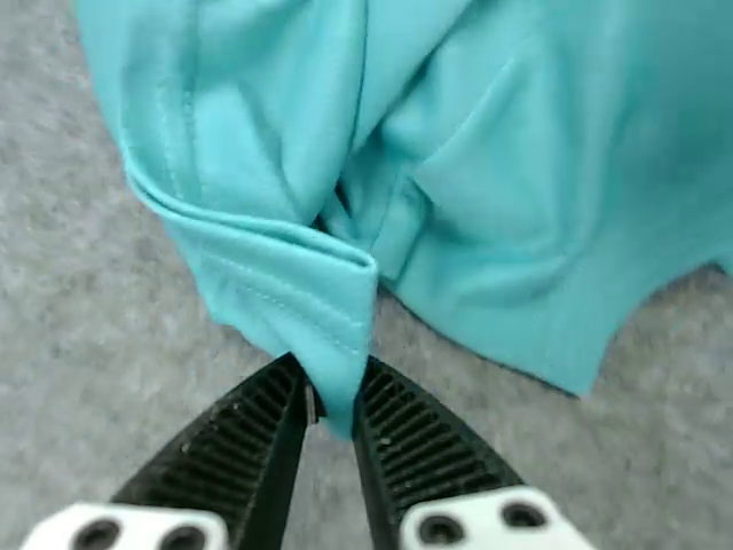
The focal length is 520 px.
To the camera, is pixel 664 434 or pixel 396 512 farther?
pixel 664 434

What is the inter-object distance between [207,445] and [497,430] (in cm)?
8.9

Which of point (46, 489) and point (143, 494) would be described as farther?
point (46, 489)

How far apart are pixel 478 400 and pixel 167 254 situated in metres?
0.097

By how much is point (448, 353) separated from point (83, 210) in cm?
11.0

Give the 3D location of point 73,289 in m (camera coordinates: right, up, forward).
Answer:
(-0.077, -0.005, 0.144)

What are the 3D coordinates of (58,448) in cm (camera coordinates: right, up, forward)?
(-8.1, -4.9, 14.5)

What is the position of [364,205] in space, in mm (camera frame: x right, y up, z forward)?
(3, 18, 147)

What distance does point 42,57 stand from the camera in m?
0.145

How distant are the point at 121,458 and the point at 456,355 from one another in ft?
0.320

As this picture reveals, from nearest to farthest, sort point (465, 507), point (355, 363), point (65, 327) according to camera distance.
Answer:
1. point (465, 507)
2. point (355, 363)
3. point (65, 327)

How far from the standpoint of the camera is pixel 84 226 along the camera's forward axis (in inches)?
5.75

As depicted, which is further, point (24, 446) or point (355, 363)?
point (24, 446)

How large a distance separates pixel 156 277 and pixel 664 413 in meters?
0.149

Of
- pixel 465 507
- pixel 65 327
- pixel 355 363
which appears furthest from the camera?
pixel 65 327

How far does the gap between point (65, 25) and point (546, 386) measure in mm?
169

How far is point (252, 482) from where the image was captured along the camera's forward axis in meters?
0.085

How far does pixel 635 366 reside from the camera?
5.94 inches

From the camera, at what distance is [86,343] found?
0.144 metres

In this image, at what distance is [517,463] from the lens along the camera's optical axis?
5.87 inches

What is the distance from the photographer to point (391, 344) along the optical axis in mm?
148

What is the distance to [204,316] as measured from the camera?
0.146m

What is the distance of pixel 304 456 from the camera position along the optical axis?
0.479ft
